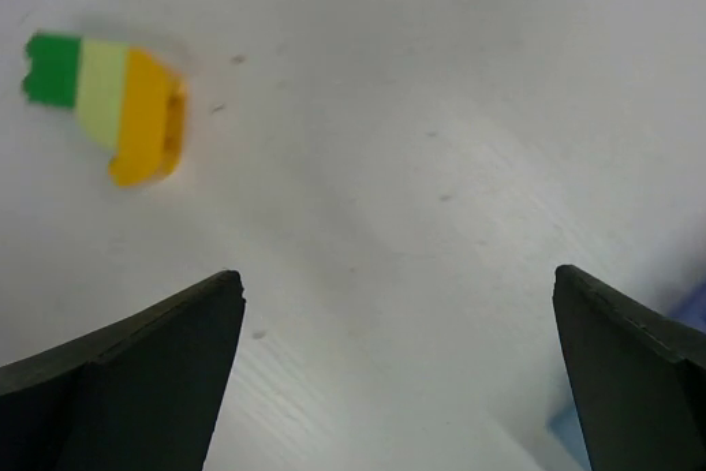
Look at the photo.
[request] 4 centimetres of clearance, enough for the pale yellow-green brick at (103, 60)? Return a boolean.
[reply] True
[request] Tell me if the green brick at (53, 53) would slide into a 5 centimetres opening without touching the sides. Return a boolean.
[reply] True
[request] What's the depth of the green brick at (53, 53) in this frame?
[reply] 23.3 centimetres
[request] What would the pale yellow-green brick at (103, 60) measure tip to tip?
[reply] 4.4 centimetres
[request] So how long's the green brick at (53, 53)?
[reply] 3.0 centimetres
